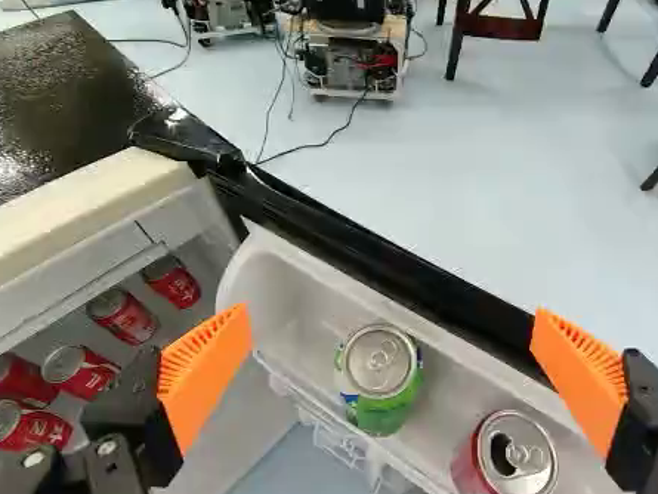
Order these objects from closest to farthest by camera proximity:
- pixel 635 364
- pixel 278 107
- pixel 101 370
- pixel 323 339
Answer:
pixel 635 364, pixel 323 339, pixel 101 370, pixel 278 107

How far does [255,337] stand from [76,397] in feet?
1.220

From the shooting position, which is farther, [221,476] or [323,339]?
[221,476]

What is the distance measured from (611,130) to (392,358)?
1.879 m

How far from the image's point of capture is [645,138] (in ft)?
4.605

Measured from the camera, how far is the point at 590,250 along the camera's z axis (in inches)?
43.37

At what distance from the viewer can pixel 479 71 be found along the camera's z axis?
1.842 m

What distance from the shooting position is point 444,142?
1508 mm

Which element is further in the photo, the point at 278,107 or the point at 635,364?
the point at 278,107

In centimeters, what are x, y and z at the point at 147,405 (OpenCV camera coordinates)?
(-5.6, 5.0, 12.5)

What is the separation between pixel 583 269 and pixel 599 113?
3.353 ft

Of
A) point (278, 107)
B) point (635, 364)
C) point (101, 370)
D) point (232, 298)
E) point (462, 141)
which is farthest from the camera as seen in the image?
point (278, 107)

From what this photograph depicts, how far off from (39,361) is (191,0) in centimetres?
212.0

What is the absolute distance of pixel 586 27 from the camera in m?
2.114

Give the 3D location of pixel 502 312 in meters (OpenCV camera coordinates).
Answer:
(0.103, 0.040, 0.199)

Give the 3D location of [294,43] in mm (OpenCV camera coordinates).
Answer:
(-144, -891, 1569)

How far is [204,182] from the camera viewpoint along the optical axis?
0.321m

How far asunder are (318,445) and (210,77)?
1867 mm

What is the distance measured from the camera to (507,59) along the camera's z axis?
190.2 cm

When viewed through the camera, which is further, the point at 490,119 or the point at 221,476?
the point at 490,119

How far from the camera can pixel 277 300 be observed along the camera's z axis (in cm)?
34.9

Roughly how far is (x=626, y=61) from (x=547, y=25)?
1.949 ft

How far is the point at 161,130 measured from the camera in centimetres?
31.2
